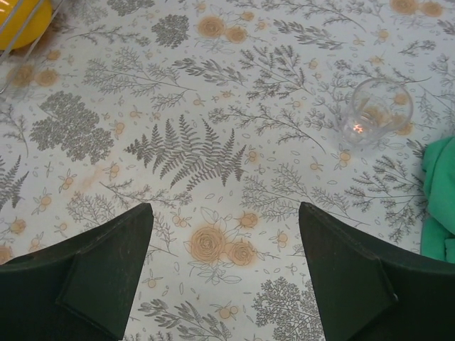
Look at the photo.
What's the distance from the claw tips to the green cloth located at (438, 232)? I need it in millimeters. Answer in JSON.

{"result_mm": 290}

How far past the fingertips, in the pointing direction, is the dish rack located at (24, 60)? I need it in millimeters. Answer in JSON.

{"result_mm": 308}

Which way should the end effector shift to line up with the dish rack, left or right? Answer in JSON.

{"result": "left"}

